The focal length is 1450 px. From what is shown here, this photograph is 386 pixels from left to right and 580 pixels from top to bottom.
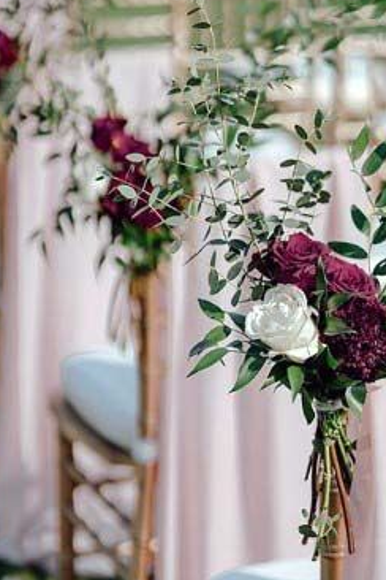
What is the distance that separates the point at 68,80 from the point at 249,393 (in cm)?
121

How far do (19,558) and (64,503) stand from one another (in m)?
0.47

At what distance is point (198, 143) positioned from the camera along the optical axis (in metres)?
2.02

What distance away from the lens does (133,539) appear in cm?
275

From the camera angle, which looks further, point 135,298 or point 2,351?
point 2,351

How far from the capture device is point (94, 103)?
347cm

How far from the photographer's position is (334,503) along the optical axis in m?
1.80

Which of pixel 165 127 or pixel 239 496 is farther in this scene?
pixel 165 127

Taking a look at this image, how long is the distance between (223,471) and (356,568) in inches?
28.6

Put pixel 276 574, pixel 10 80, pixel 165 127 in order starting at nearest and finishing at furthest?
pixel 276 574 < pixel 10 80 < pixel 165 127

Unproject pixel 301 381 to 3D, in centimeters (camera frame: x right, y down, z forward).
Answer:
(12, 10, 165)

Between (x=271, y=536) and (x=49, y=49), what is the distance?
117 cm

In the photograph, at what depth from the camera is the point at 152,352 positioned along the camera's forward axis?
2.64 metres

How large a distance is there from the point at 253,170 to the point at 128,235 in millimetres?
283

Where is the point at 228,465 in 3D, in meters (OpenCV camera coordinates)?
(0.06, 0.31, 2.59)

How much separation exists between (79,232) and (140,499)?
0.85m

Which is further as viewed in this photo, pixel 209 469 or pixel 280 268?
pixel 209 469

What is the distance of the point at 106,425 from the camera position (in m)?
2.82

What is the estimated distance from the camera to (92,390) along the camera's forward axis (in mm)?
2944

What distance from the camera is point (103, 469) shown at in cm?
359

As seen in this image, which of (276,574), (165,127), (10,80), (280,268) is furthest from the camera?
(165,127)

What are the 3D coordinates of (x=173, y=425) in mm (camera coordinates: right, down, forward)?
(-36, 246, 2627)

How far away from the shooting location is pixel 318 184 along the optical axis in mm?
1761
